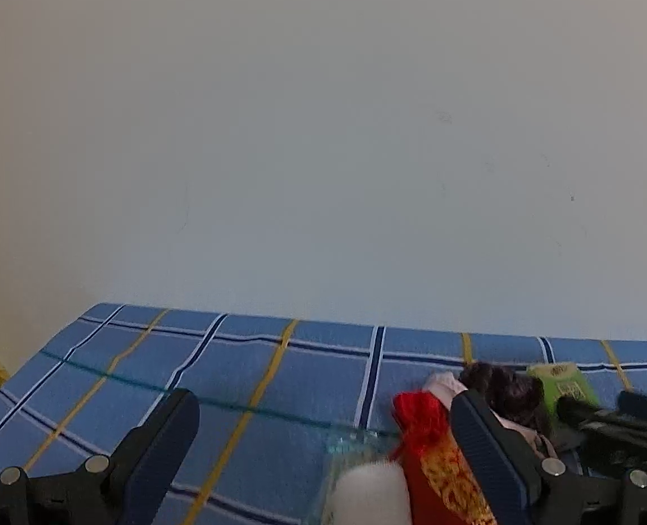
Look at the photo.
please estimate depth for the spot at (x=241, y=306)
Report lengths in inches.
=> 12.6 inches
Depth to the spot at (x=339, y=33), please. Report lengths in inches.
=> 8.5 inches
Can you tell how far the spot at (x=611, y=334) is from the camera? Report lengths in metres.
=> 0.253 metres
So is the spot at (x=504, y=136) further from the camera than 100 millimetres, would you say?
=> yes
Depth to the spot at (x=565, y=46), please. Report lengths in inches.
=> 7.0 inches
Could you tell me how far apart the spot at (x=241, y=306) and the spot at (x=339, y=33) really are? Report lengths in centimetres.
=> 25.2 centimetres
